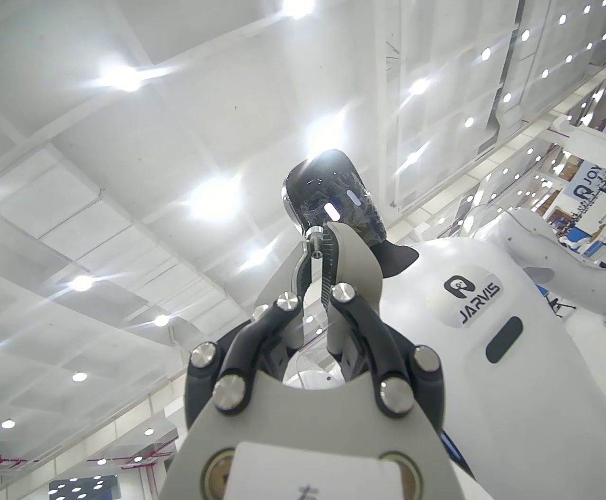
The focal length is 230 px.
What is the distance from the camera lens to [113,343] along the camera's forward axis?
4319mm

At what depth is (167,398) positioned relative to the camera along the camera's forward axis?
475.5cm

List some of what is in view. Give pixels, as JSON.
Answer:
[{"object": "small screw", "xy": [314, 234]}]

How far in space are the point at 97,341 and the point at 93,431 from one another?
288.8 centimetres

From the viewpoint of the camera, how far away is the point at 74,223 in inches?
139.56

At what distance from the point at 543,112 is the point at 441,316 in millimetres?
8383

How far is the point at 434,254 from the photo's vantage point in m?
0.365

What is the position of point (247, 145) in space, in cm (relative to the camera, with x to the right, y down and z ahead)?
(-114.8, -167.9, 403.8)

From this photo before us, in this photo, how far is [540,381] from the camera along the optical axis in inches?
9.82

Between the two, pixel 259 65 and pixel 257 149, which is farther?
pixel 257 149

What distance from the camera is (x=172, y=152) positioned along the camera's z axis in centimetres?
372.0

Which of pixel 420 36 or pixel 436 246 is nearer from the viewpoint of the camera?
pixel 436 246

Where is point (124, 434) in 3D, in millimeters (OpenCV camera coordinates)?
(-4124, 4292, 4389)

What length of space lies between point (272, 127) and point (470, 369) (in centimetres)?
442.2

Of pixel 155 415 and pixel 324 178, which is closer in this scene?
pixel 324 178

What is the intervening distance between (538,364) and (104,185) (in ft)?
17.037

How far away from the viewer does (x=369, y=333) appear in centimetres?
7.4

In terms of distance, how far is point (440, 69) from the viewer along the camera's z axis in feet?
13.701
